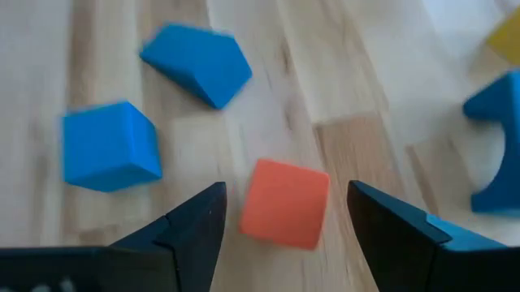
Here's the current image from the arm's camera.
**Setting something down next to the yellow block at pixel (504, 37) but not between the blue block at pixel (196, 55) and the yellow block at pixel (504, 37), which side of the yellow block at pixel (504, 37) should it go, left or right?**
right

**If the robot shifts sideways to the camera's left, does it go away from or toward the yellow block at pixel (504, 37)?**
away from

**Sorting items by how far they are from the camera, closest first, does the orange cube at pixel (286, 203) come after the yellow block at pixel (504, 37)?**
no

**To drag the orange cube at pixel (286, 203) away from the blue block at pixel (196, 55), should I pull it leftward in the picture?**
no

**For a time-of-flight sensor at the lens, would the orange cube at pixel (286, 203) or the yellow block at pixel (504, 37) return its echo earlier? Answer the orange cube at pixel (286, 203) or the yellow block at pixel (504, 37).**
the orange cube

**Rotate this image 180 degrees: would the blue block at pixel (196, 55) then appear lower than the orange cube at pixel (286, 203)?**
yes

